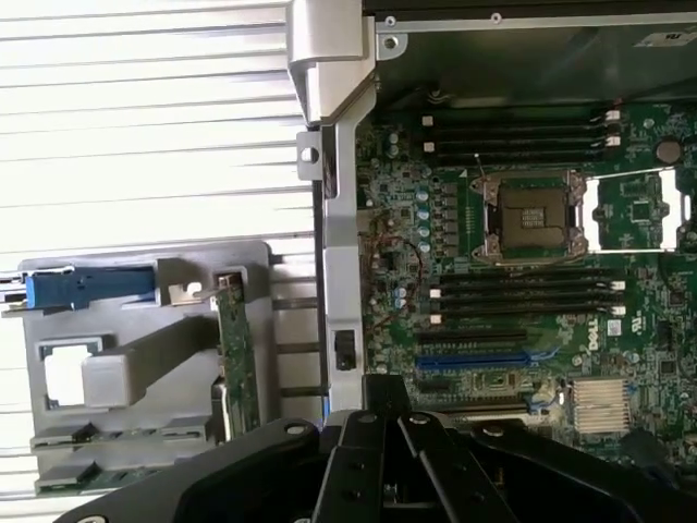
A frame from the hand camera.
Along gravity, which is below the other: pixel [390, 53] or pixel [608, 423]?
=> pixel [608, 423]
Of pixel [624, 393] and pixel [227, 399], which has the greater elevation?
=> pixel [227, 399]
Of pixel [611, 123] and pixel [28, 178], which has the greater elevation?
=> pixel [611, 123]
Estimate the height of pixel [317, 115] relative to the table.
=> around 15.9 centimeters
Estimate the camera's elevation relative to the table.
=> around 37.1 centimeters
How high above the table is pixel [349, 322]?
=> around 16.6 centimeters
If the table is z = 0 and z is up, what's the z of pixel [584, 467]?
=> around 28.4 centimeters
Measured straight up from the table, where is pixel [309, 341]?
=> around 0.0 centimeters
